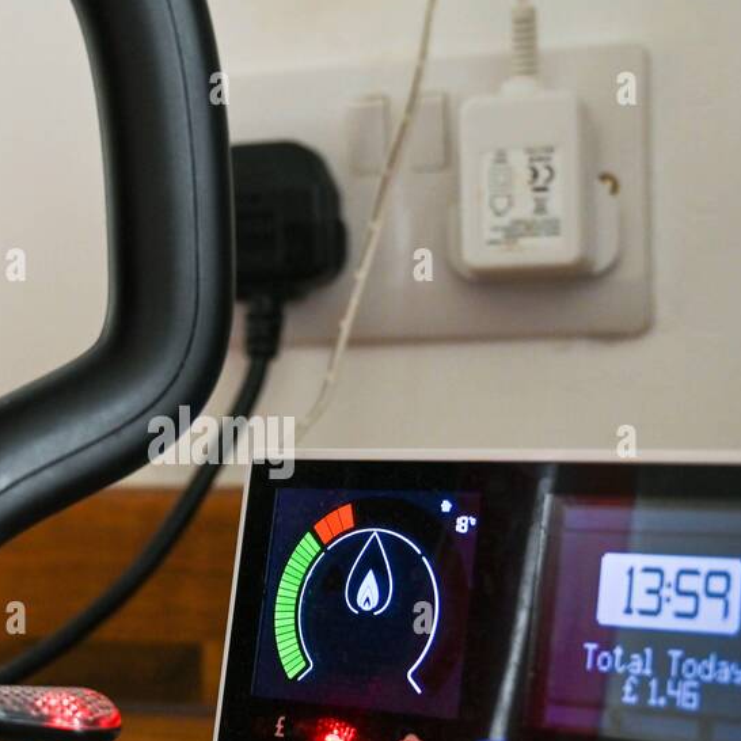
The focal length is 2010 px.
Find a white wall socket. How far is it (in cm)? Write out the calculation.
Location: (430, 193)
Opposite edges: (236, 140), (649, 239)
Size in pixels = √((649 − 236)² + (239 − 140)²) = 425 px
Actual size ≈ 12.5 cm
Distance = focal length × actual size / size in pixels = 2010 × 12.5 / 425 = 59.1 cm
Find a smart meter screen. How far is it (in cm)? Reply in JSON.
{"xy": [539, 631], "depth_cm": 41.8}
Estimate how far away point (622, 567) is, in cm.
41.0
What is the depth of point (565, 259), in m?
0.565
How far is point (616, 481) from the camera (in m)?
0.415
